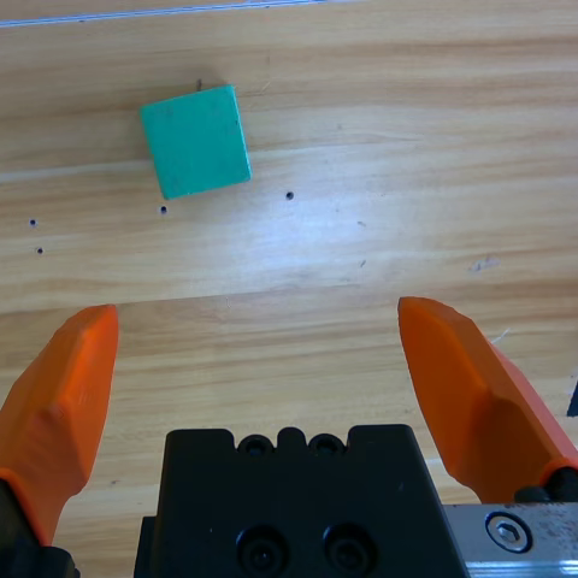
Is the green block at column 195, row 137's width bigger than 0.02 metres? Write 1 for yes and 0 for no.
1
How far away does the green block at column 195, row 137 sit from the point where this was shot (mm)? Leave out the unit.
199
